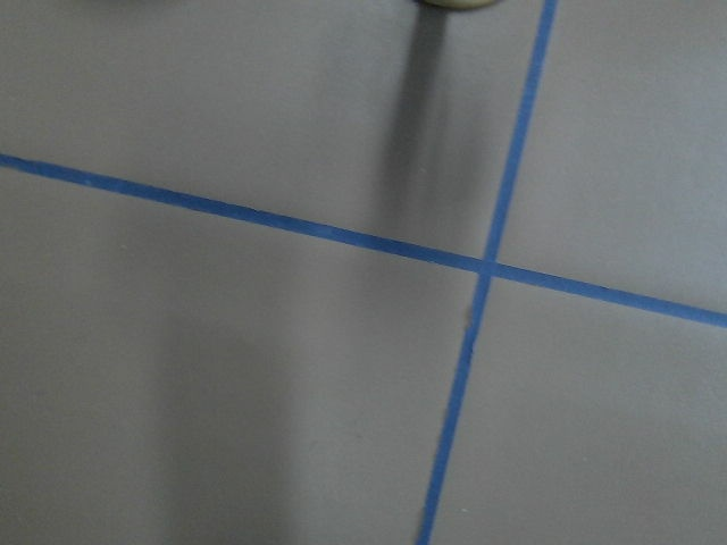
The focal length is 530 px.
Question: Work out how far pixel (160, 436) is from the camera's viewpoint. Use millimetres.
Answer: 370

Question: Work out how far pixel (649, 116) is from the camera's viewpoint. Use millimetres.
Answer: 385

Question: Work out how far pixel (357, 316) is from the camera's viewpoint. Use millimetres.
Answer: 377

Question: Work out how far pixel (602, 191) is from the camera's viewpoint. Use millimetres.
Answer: 384

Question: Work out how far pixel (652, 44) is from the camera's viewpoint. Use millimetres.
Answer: 384

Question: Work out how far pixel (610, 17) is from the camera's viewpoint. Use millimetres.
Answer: 382

